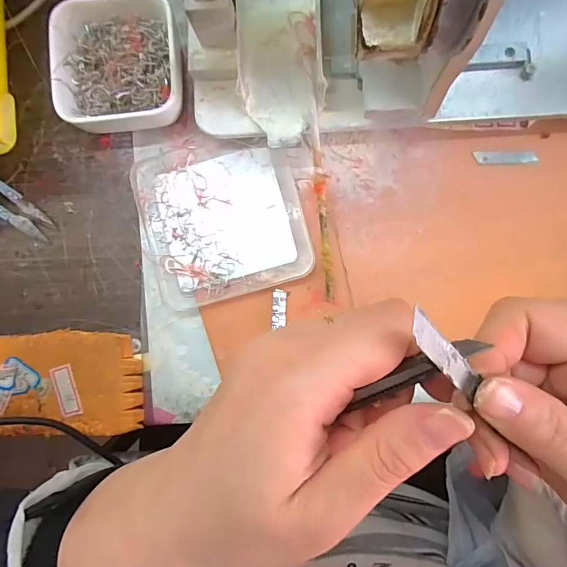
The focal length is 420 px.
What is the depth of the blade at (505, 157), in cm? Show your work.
Edge pixels: (473, 158), (538, 158)
True size ~ 4.3 cm
Size in pixels = 538 - 473 = 65 px
Distance from the camera = focal length * true size / size in pixels = 420 * 4.3 / 65 = 27.8 cm
